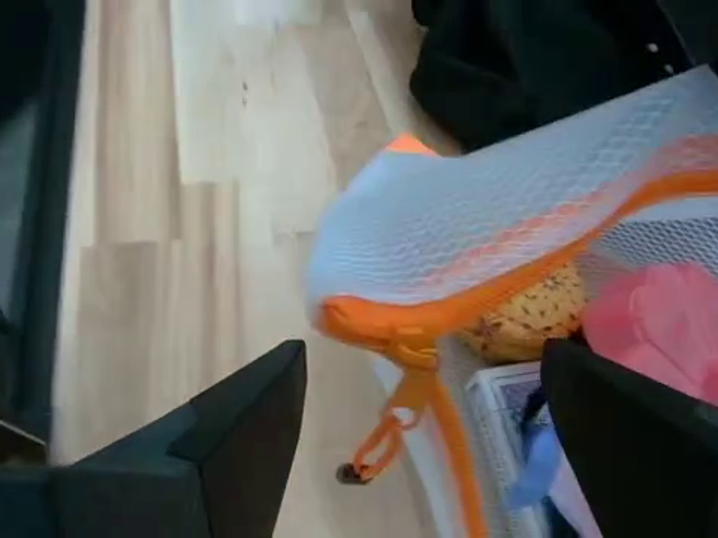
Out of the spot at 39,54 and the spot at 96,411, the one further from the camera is the spot at 39,54.
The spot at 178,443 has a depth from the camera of 0.062 meters.
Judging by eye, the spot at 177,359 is 0.214 meters from the camera.
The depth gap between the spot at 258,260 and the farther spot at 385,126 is 0.070 meters.
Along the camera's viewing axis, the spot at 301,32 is 0.357 meters out.
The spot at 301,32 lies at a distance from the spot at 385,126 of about 0.108 meters.
